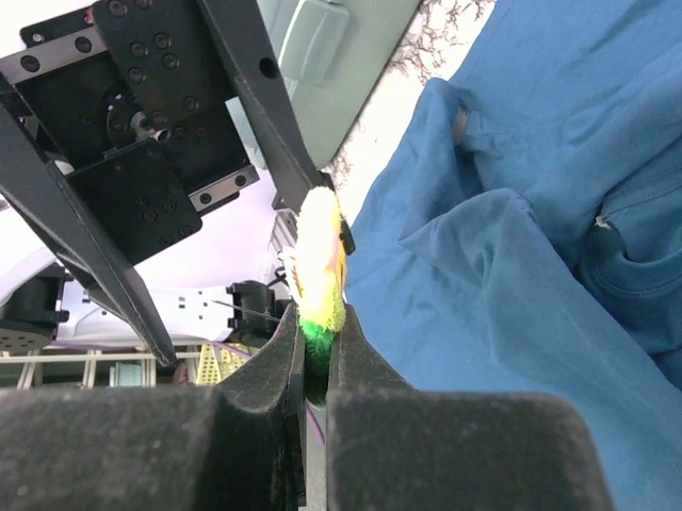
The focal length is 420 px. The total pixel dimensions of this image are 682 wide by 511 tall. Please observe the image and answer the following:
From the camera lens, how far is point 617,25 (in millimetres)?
265

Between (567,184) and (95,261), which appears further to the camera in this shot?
(567,184)

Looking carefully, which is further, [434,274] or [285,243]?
[285,243]

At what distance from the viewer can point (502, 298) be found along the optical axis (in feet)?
0.769

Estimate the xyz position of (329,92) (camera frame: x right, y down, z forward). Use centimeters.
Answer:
(-1.8, -20.9, 52.1)

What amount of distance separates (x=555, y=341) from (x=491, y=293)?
4.1 centimetres

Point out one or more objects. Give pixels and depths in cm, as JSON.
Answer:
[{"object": "brooch", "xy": [319, 261], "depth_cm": 10.6}]

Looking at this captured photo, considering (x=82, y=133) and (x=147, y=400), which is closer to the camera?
(x=147, y=400)

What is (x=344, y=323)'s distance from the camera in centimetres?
11.9

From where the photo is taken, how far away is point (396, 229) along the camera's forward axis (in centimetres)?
47.3

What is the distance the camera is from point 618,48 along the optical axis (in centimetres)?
26.4

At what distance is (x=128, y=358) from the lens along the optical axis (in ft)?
9.081

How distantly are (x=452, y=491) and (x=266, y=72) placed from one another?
0.174 meters

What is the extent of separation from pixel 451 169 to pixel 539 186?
80mm

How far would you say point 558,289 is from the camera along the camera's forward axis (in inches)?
7.49

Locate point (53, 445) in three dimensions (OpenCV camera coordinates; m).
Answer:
(-0.022, 0.014, 0.031)

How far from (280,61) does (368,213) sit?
7.83 inches

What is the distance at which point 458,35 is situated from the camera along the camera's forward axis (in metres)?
0.407
